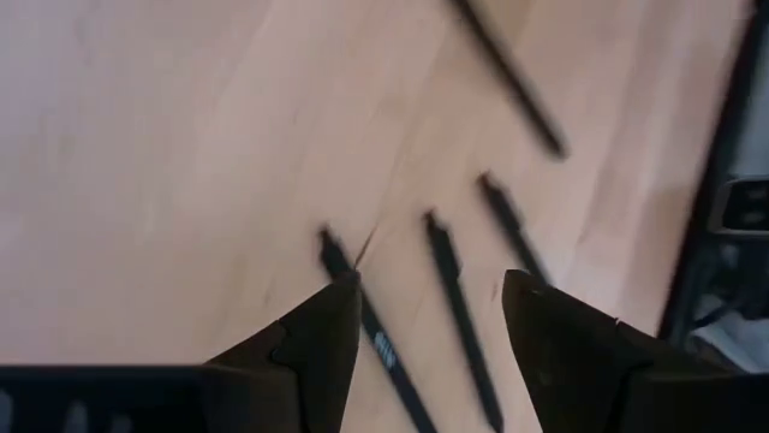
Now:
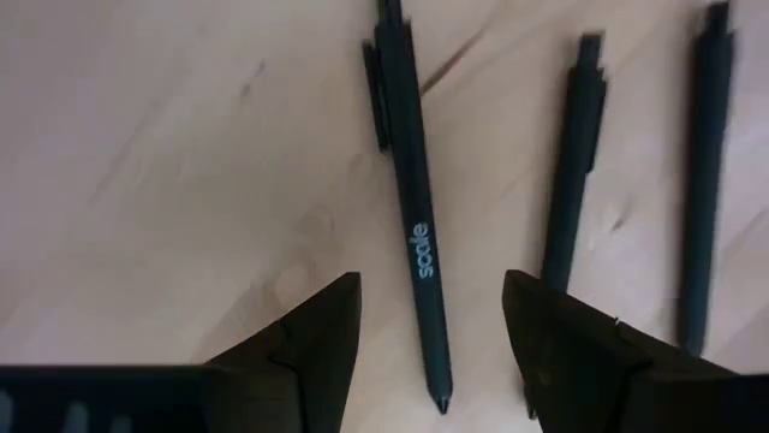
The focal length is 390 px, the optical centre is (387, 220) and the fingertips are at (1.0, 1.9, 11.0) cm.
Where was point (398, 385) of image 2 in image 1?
out of view
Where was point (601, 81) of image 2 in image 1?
[441, 232]
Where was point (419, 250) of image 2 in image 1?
[381, 352]
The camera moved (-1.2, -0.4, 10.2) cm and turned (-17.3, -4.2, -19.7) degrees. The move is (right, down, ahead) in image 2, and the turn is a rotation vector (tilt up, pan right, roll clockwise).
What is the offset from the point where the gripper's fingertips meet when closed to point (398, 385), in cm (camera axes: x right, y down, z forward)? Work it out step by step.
Same point in image 1: out of view, so can't triangulate
Estimated depth ≈ 16.8 cm
Right of the camera = (x - centre x) * depth / focal length = (398 - 387) * 16.8 / 390 = 0.5 cm
Down from the camera = (y - centre y) * depth / focal length = (385 - 220) * 16.8 / 390 = 7.1 cm
From the fingertips = (right, down, depth) - fingertips = (0.5, 7.1, 16.8) - (1.0, 1.9, 11.0) = (-0.5, 5.2, 5.8) cm
Between the fingers? no
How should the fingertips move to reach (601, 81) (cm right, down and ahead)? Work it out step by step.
Same point in image 1: (441, 232)
Lens distortion: small
Corrected for the turn = (441, 232) rotated by (17.3, 4.2, 19.7) degrees = (485, 137)
Shift in x = 485 - 601 = -116 px
Pixels from centre = 485 - 387 = 98 px
Depth = (focal length * move right - pixels from centre * move ahead) / shift = (390 * (-1.2) - 98 * 10.2) / (-116) = (-468 - 999.6) / (-116) = -1467.6 / (-116) = 12.7 cm
Right of the camera = (x - centre x) * depth / focal length = (601 - 387) * 12.7 / 390 = 7.0 cm
Down from the camera = (y - centre y) * depth / focal length = (81 - 220) * 12.7 / 390 = -4.5 cm
From the fingertips = (right, down, depth) - fingertips = (7.0, -4.5, 12.7) - (1.0, 1.9, 11.0) = (6.0, -6.4, 1.7) cm
Between the fingers? no
